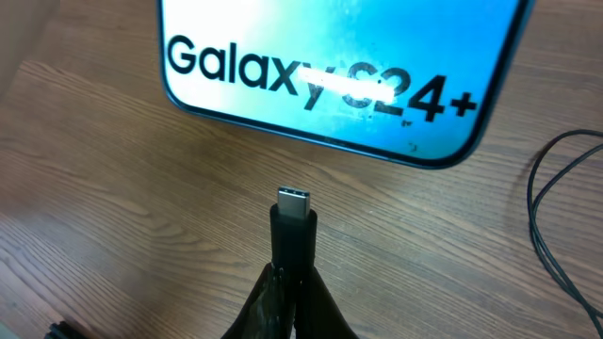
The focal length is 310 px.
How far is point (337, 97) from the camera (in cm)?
6.0
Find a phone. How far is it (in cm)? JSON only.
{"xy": [365, 76], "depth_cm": 5.8}
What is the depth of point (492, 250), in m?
0.352
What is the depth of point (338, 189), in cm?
41.3
